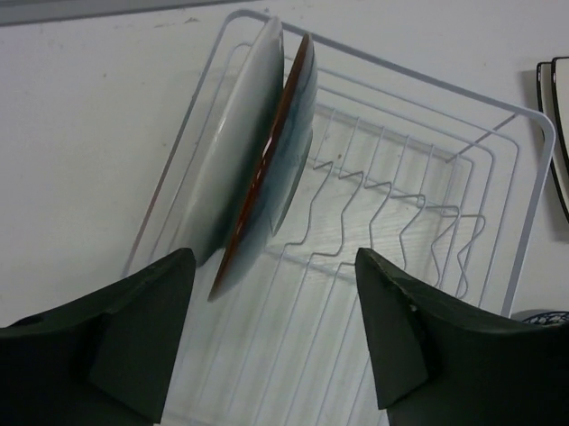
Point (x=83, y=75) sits 40.2 centimeters from the camera.
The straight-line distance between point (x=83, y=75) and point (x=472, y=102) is 45.5 centimeters.
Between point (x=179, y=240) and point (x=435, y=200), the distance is 31.5 centimeters.
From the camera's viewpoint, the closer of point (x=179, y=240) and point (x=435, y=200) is point (x=179, y=240).
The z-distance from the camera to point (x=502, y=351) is 4.8 centimeters.
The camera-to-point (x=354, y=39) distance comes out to 42.1 centimeters.
